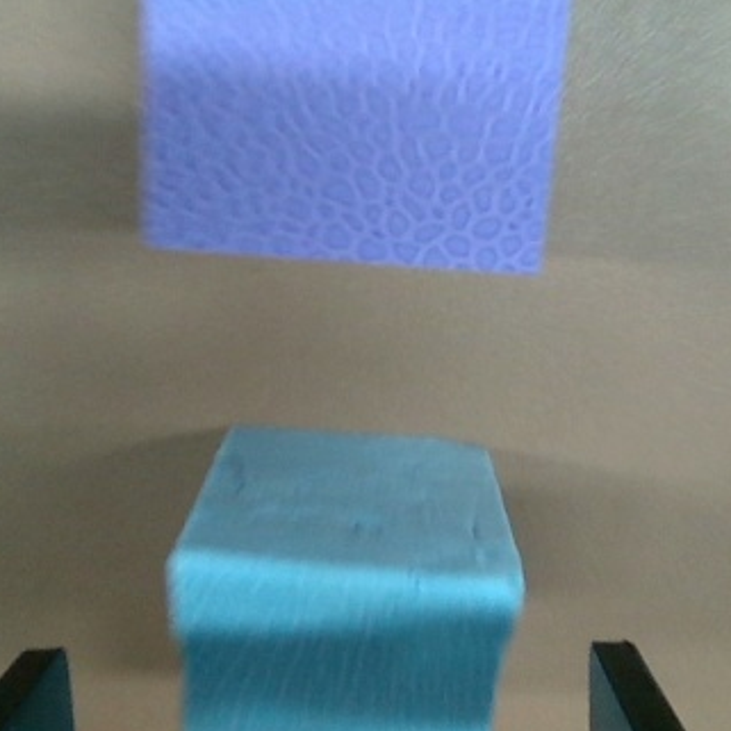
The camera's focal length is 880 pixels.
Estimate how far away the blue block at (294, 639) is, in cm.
13.6
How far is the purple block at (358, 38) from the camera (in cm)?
11.3
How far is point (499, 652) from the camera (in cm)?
13.7
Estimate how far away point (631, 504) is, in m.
0.20
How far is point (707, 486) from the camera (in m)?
0.20
